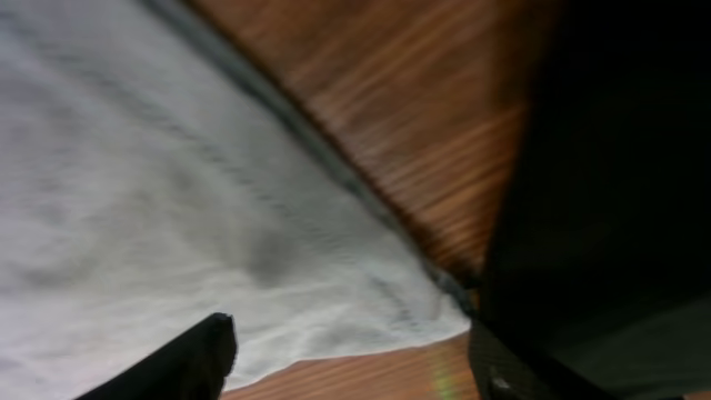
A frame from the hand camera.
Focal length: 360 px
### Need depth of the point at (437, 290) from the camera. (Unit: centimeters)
Around 10.8cm.

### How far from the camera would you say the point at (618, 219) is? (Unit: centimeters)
7.8cm.

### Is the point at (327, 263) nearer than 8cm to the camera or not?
no

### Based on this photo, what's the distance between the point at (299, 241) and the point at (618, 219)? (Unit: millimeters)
It's about 73mm.

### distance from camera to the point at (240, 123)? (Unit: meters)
Maybe 0.067m.

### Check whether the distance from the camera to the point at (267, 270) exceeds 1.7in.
yes

